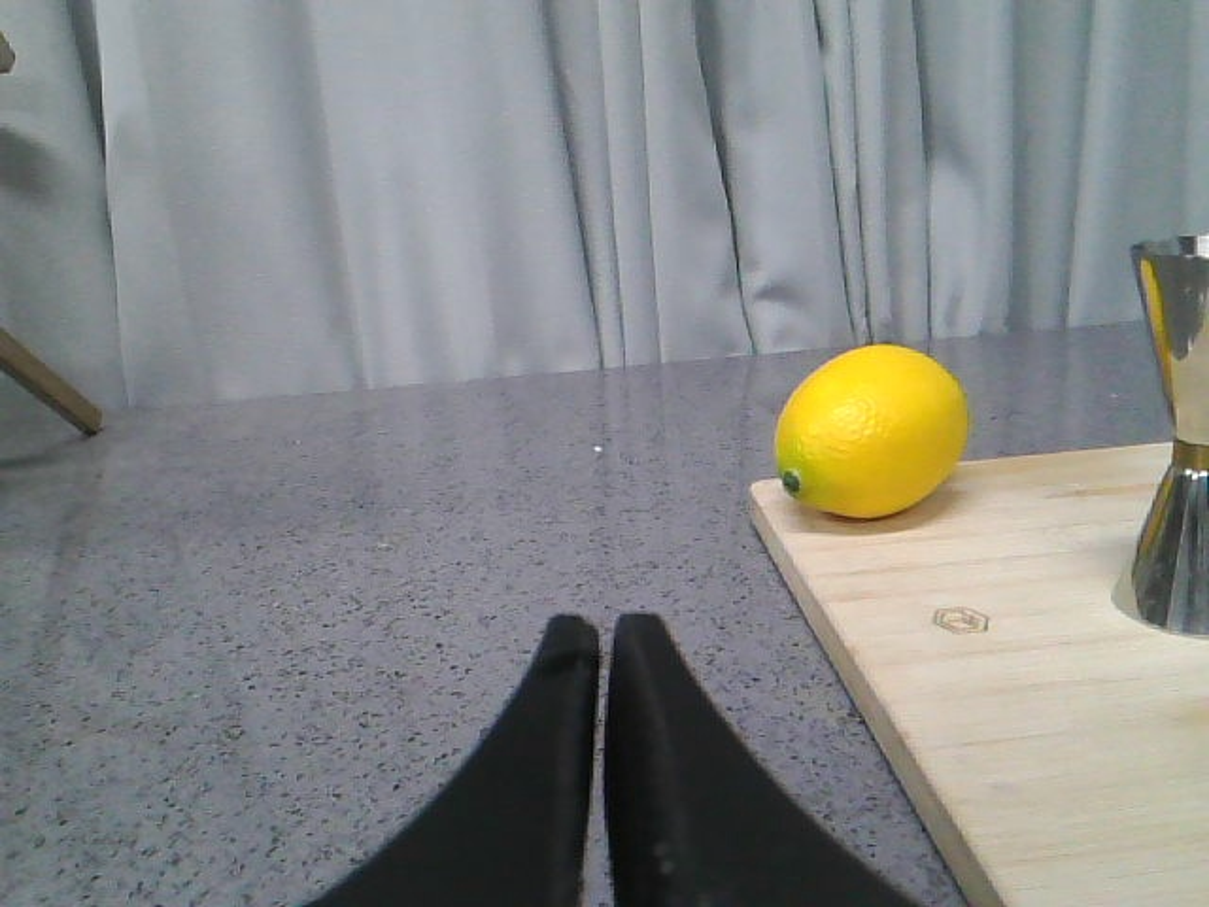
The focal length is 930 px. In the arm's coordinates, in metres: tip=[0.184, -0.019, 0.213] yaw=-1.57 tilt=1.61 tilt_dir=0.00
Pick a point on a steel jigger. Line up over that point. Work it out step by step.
Steel jigger: at (1181, 456)
Where the gripper would land: below the image
Offset right in the image ~ 0.176 m
Offset up in the image ~ 0.165 m
Image right, in the arm's axes = (cos(yaw), sin(yaw)) = (cos(-1.57), sin(-1.57)) = (0.001, -1.000)
Image up, in the arm's axes = (-sin(yaw), cos(yaw)) = (1.000, 0.001)
Move = offset right * image right + offset up * image up = 0.176 * (0.001, -1.000) + 0.165 * (1.000, 0.001) = (0.165, -0.176) m
New position = tip + move = (0.184, -0.019) + (0.165, -0.176) = (0.349, -0.195) m
Distance to move = sqrt(0.165**2 + (-0.176)**2) = 0.241 m
Already lined up (within 0.02 m)? 0.241 >= 0.02, so no
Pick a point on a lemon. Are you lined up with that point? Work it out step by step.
Lemon: at (869, 427)
Where the gripper would land: below the image
Offset right in the image ~ 0.101 m
Offset up in the image ~ 0.234 m
Image right, in the arm's axes = (cos(yaw), sin(yaw)) = (cos(-1.57), sin(-1.57)) = (0.001, -1.000)
Image up, in the arm's axes = (-sin(yaw), cos(yaw)) = (1.000, 0.001)
Move = offset right * image right + offset up * image up = 0.101 * (0.001, -1.000) + 0.234 * (1.000, 0.001) = (0.234, -0.101) m
New position = tip + move = (0.184, -0.019) + (0.234, -0.101) = (0.418, -0.120) m
Distance to move = sqrt(0.234**2 + (-0.101)**2) = 0.255 m
Lined up (within 0.02 m)? 0.255 >= 0.02, so no
